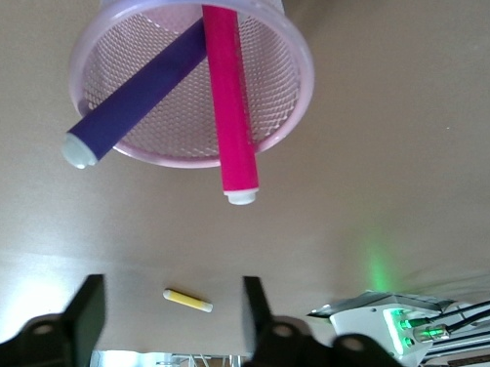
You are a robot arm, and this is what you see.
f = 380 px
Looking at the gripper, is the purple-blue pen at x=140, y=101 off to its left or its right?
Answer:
Left
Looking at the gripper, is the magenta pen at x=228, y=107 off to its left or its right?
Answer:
Right
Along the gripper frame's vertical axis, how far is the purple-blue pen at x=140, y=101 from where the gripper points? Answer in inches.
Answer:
3.3 inches up
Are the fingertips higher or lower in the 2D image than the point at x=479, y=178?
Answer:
Lower
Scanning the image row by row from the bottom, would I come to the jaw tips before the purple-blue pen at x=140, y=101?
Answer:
Yes
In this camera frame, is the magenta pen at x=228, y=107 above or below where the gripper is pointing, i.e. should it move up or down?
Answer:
Up
